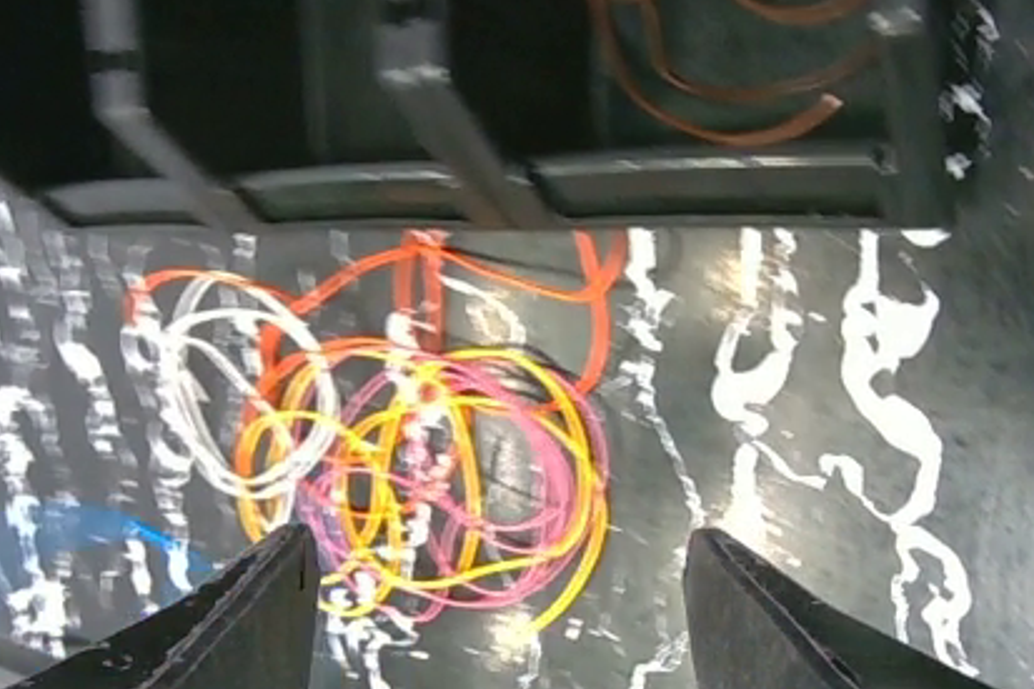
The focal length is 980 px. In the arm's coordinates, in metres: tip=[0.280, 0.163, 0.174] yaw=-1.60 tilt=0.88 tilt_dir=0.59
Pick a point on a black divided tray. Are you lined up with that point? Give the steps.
Black divided tray: at (246, 21)
Spot straight below the gripper: (833, 399)
Error right in the image: about -0.197 m
Error up in the image: about 0.120 m
Image right, in the arm's axes = (cos(yaw), sin(yaw)) = (cos(-1.60), sin(-1.60)) = (-0.029, -1.000)
Image up, in the arm's axes = (-sin(yaw), cos(yaw)) = (1.000, -0.029)
Move = error right * image right + error up * image up = -0.197 * (-0.029, -1.000) + 0.120 * (1.000, -0.029) = (0.126, 0.194) m
Goal = tip + move = (0.280, 0.163) + (0.126, 0.194) = (0.406, 0.357) m
Length of the move = sqrt(0.126^2 + 0.194^2) = 0.231 m
Lined up (within 0.02 m)? 0.231 >= 0.02, so no
